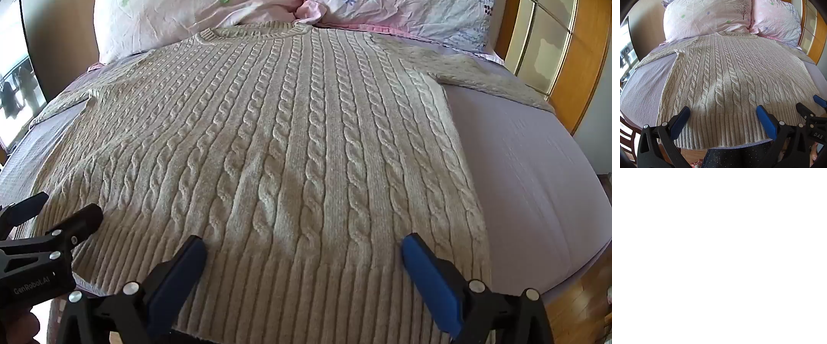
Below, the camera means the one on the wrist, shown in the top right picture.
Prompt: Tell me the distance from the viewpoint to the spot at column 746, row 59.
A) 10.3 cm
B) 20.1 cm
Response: B

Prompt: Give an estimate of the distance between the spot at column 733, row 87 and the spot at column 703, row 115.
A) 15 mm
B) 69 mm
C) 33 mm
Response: B

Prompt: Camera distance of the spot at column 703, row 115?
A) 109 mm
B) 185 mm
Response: A

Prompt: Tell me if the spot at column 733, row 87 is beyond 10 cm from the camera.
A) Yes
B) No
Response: A

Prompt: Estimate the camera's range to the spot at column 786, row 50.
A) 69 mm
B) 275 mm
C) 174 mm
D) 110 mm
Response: B

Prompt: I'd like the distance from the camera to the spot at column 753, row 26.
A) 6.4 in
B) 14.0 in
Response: B

